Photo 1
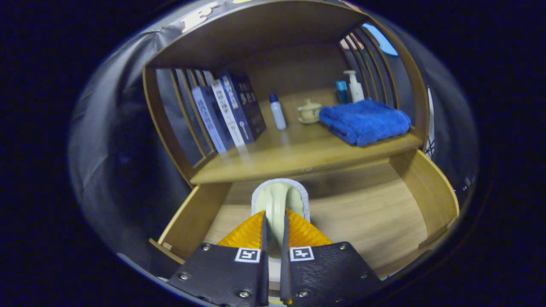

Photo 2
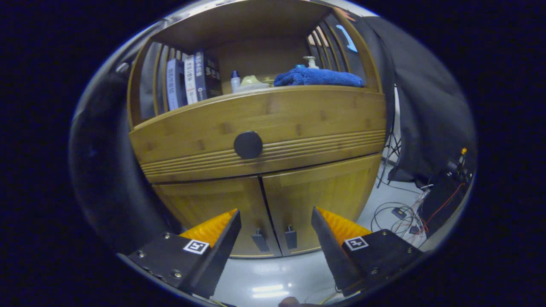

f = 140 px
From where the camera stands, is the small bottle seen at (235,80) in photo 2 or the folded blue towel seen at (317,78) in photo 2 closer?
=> Pretty sure it's the folded blue towel.
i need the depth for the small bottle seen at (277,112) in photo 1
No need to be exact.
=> That's 42 centimetres.
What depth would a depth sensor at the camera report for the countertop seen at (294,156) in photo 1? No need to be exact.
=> 27 centimetres, roughly.
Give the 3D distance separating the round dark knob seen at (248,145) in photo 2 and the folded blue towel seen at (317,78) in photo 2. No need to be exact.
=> Just about 19 centimetres.
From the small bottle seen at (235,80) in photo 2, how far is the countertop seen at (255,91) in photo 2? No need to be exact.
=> Roughly 29 centimetres in a straight line.
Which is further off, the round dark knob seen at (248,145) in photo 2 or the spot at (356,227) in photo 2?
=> The more distant is the round dark knob seen at (248,145) in photo 2.
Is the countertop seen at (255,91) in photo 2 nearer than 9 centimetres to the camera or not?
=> no
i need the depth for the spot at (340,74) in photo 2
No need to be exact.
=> Estimated at 22 centimetres.
